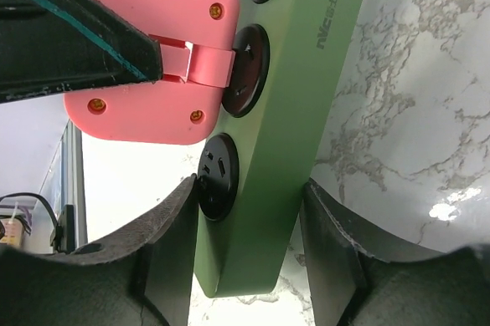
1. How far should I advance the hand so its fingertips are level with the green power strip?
Approx. 0.021 m.
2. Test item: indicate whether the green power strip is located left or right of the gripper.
Right.
